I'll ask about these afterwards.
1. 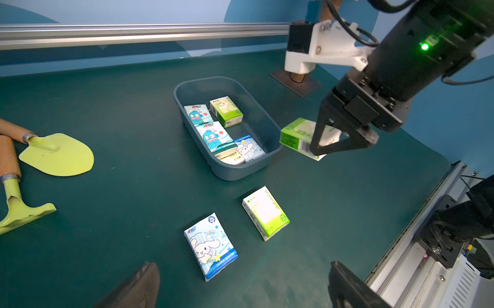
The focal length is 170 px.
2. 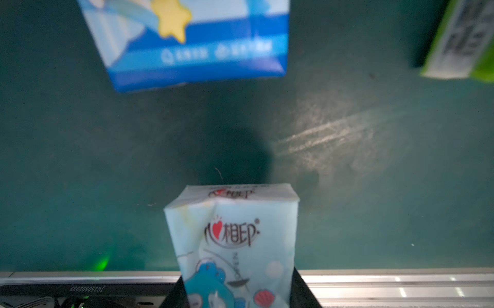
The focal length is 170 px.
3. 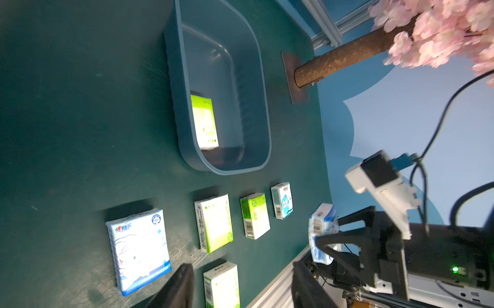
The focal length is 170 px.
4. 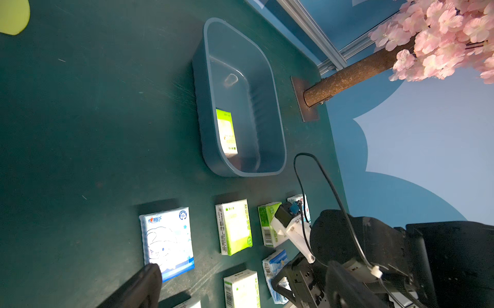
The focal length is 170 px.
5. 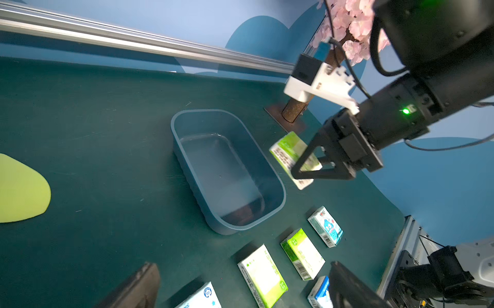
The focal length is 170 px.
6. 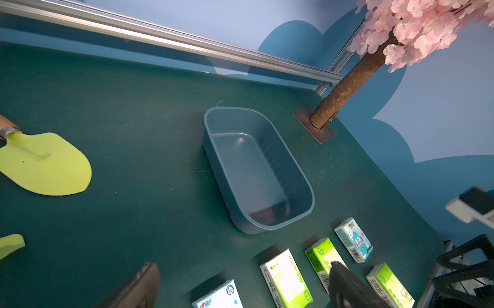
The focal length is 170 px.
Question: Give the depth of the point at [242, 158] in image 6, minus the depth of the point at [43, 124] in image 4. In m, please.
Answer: 0.205 m

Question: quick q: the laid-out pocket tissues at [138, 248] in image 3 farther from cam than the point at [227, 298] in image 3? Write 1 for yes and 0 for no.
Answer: 0

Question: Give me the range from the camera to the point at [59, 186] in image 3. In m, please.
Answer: about 0.164 m

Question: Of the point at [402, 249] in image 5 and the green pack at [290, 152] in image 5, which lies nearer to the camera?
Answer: the green pack at [290, 152] in image 5

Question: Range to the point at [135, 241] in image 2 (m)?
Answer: about 0.133 m

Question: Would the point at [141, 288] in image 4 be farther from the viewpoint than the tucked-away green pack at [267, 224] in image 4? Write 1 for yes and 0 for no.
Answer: 0

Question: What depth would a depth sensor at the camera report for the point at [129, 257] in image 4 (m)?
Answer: about 0.192 m

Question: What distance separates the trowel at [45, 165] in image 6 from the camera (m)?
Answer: about 0.220 m

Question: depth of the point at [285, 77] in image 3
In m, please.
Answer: about 0.502 m

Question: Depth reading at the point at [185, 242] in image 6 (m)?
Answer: about 0.247 m

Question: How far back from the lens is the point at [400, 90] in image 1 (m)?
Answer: about 0.151 m

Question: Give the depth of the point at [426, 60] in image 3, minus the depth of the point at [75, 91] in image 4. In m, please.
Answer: 0.164 m

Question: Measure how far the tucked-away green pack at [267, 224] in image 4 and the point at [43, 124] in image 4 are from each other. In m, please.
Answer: about 0.320 m

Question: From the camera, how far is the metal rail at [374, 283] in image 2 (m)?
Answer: about 0.158 m

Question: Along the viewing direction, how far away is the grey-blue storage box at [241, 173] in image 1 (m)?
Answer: about 0.314 m

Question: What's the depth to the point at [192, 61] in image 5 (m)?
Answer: about 0.494 m

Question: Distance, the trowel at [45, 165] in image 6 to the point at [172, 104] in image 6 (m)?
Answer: about 0.223 m

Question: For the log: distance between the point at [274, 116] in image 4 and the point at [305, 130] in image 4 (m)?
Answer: about 0.248 m

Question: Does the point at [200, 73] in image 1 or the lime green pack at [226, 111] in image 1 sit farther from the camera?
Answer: the point at [200, 73] in image 1

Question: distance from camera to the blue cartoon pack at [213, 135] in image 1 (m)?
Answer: about 0.332 m

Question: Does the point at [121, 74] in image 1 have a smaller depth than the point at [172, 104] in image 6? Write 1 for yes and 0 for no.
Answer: 0

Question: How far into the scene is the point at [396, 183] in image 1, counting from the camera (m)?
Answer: about 0.420 m

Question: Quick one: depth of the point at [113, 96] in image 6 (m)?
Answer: about 0.327 m

